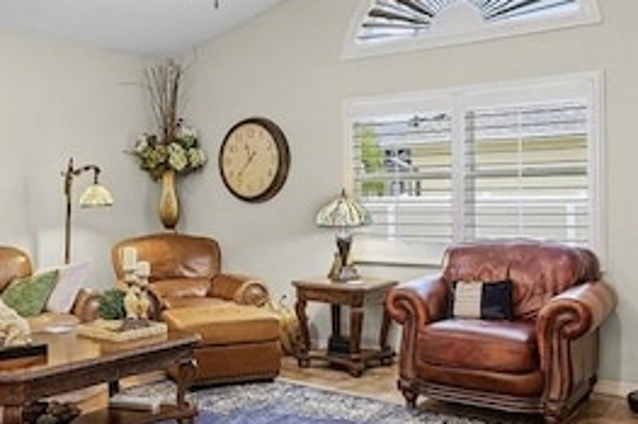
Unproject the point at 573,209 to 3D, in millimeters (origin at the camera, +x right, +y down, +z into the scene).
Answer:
(1619, -20, 4906)

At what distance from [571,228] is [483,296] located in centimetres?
81

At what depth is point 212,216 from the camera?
21.6 feet

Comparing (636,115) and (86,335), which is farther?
(636,115)

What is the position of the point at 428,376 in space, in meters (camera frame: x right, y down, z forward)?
(0.61, 0.95, 4.31)

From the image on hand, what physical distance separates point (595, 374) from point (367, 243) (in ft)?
6.07

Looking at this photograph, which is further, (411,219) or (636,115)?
(411,219)

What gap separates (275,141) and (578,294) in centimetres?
281

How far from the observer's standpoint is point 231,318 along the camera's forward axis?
4.86 meters

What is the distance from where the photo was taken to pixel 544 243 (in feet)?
15.9

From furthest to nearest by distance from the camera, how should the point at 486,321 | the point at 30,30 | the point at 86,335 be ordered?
the point at 30,30 → the point at 486,321 → the point at 86,335

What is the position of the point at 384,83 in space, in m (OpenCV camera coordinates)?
(0.47, -0.98, 5.58)

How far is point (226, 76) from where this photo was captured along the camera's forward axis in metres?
6.40

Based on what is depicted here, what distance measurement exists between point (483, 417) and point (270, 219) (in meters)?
2.59

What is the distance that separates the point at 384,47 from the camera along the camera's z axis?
5.56 metres

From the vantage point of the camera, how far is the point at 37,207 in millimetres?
5698

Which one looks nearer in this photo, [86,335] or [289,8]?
[86,335]

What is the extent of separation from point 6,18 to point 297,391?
3443 millimetres

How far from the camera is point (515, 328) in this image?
4.24 m

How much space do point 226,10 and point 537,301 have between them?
331 cm

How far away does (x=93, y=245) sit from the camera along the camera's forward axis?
20.2 feet

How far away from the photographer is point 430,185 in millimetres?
5461

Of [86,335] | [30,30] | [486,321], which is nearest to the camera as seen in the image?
[86,335]
